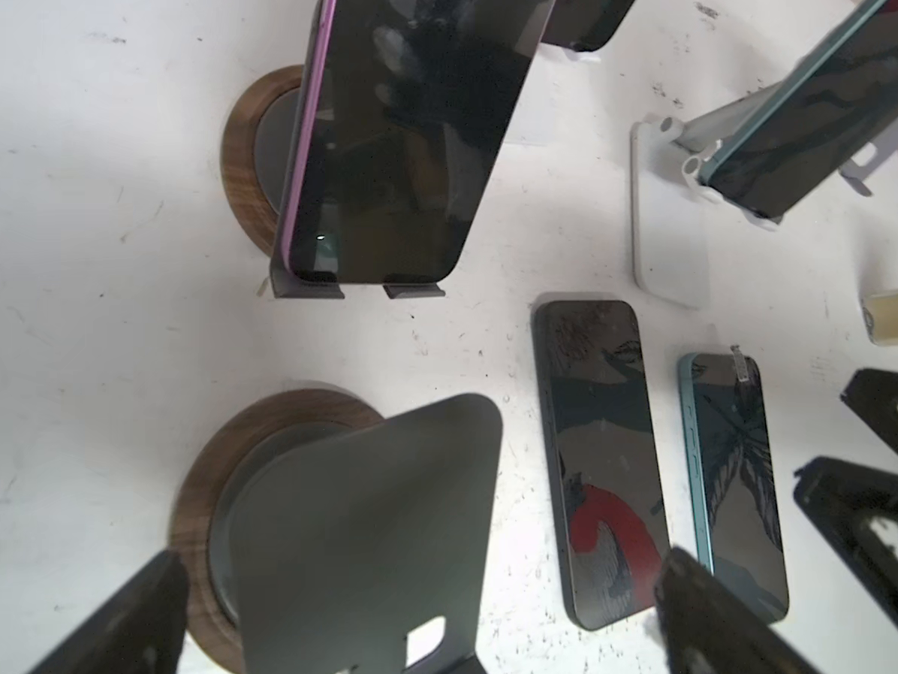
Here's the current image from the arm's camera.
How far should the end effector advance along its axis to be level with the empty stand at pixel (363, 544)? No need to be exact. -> ~16 millimetres
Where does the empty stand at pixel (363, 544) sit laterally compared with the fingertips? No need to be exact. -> left by 13 millimetres
